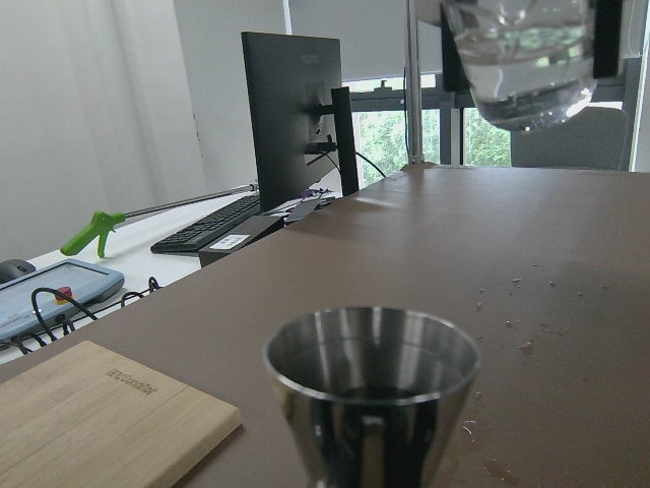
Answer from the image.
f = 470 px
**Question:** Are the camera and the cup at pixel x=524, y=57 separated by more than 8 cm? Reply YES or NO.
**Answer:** YES

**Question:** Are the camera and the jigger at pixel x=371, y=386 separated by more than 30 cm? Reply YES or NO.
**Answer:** NO

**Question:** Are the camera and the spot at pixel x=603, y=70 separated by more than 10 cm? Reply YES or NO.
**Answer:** YES

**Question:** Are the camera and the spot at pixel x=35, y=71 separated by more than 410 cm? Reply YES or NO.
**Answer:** NO

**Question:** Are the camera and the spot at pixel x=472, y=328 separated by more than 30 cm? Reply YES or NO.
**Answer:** YES

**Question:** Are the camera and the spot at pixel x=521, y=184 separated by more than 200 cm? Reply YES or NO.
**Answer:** NO

